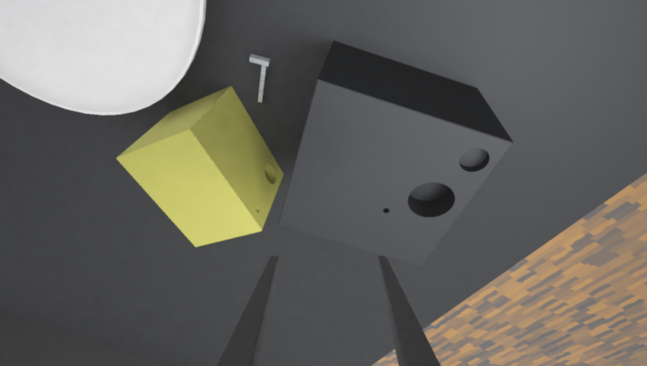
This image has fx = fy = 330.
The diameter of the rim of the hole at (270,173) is 0.7 inches.
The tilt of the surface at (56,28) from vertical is 90°.
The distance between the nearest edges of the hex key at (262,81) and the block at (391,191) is 1.5 inches.
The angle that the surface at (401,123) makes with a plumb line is 90°.
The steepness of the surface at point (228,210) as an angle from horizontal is 0°.
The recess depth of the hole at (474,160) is 0.2 inches.
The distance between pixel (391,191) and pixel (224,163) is 4.3 inches.
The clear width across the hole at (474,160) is 0.6 inches.
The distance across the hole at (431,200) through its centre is 1.1 inches.
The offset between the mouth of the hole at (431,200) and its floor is 0.7 inches.
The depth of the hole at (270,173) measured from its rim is 0.3 inches.
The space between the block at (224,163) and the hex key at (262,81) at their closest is 0.6 inches.
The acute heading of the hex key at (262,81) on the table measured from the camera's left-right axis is 77°.
